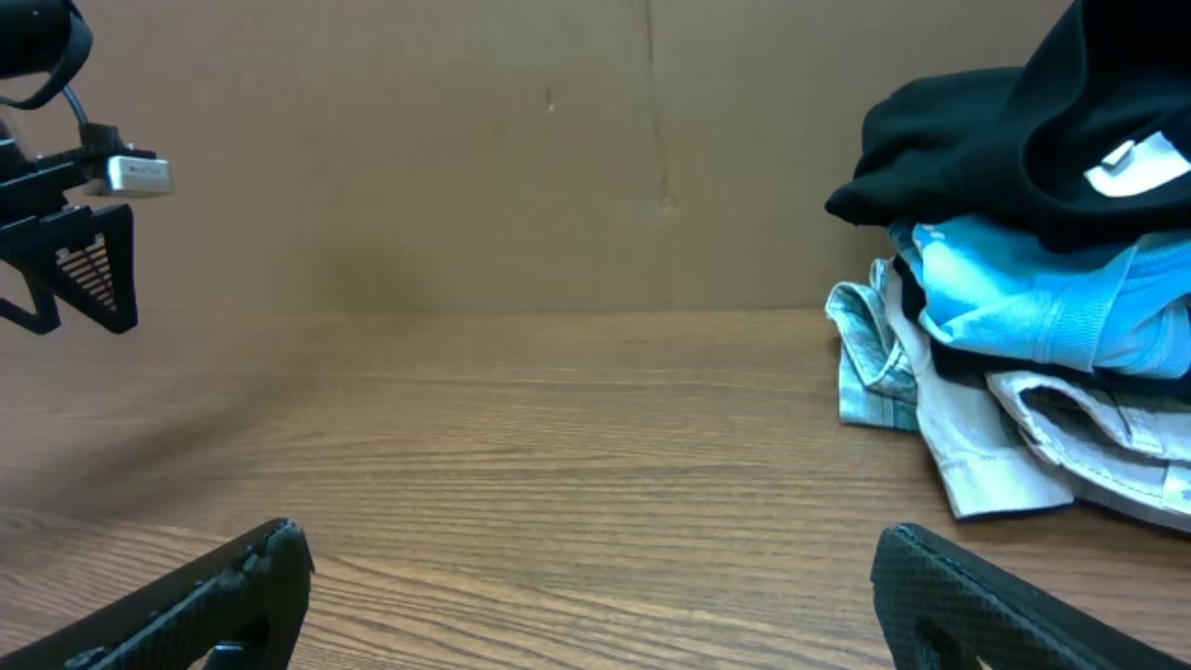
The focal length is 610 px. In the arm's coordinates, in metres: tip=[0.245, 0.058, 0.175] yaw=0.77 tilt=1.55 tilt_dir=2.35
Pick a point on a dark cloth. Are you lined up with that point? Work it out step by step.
Dark cloth: at (987, 138)
Going straight down, the gripper lands: below the image
Gap right in the image ~ 0.198 m
Gap up in the image ~ 0.243 m
Image right, in the arm's axes = (cos(yaw), sin(yaw)) = (cos(0.77), sin(0.77)) = (0.718, 0.696)
Image up, in the arm's axes = (-sin(yaw), cos(yaw)) = (-0.696, 0.718)
Move = gap right * image right + gap up * image up = 0.198 * (0.718, 0.696) + 0.243 * (-0.696, 0.718) = (-0.027, 0.312) m
New position = tip + move = (0.245, 0.058) + (-0.027, 0.312) = (0.218, 0.370) m
Distance to move = sqrt((-0.027)**2 + 0.312**2) = 0.313 m
Lined up (within 0.02 m)? 0.313 >= 0.02, so no
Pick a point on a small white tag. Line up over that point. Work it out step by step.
Small white tag: at (1147, 164)
Going straight down, the gripper lands: below the image
Gap right in the image ~ 0.251 m
Gap up in the image ~ 0.209 m
Image right, in the arm's axes = (cos(yaw), sin(yaw)) = (cos(0.77), sin(0.77)) = (0.718, 0.696)
Image up, in the arm's axes = (-sin(yaw), cos(yaw)) = (-0.696, 0.718)
Move = gap right * image right + gap up * image up = 0.251 * (0.718, 0.696) + 0.209 * (-0.696, 0.718) = (0.035, 0.325) m
New position = tip + move = (0.245, 0.058) + (0.035, 0.325) = (0.280, 0.383) m
Distance to move = sqrt(0.035**2 + 0.325**2) = 0.327 m
Lined up before moving (within 0.02 m)? 0.327 >= 0.02, so no
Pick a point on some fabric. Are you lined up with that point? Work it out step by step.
Fabric: at (879, 389)
Going straight down, the gripper lands: below the image
Gap right in the image ~ 0.168 m
Gap up in the image ~ 0.270 m
Image right, in the arm's axes = (cos(yaw), sin(yaw)) = (cos(0.77), sin(0.77)) = (0.718, 0.696)
Image up, in the arm's axes = (-sin(yaw), cos(yaw)) = (-0.696, 0.718)
Move = gap right * image right + gap up * image up = 0.168 * (0.718, 0.696) + 0.270 * (-0.696, 0.718) = (-0.067, 0.311) m
New position = tip + move = (0.245, 0.058) + (-0.067, 0.311) = (0.178, 0.369) m
Distance to move = sqrt((-0.067)**2 + 0.311**2) = 0.318 m
Lined up (within 0.02 m)? 0.318 >= 0.02, so no
